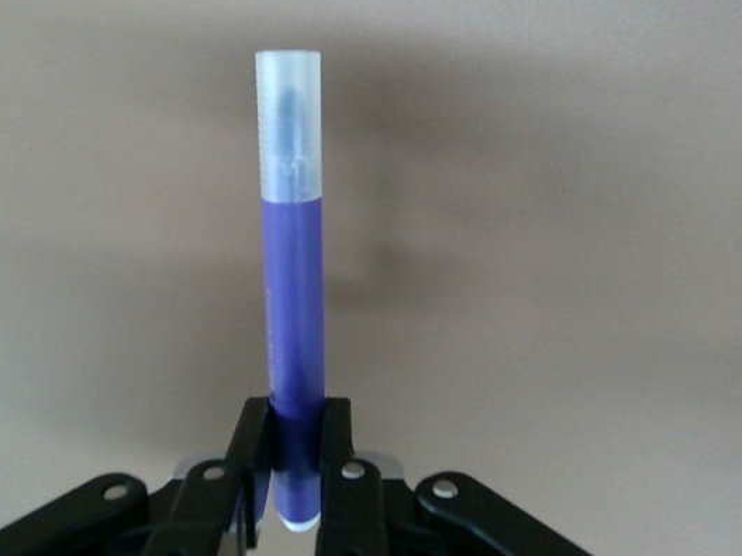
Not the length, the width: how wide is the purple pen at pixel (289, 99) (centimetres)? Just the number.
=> 1.5
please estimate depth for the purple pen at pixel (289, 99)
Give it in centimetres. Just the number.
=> 13.1
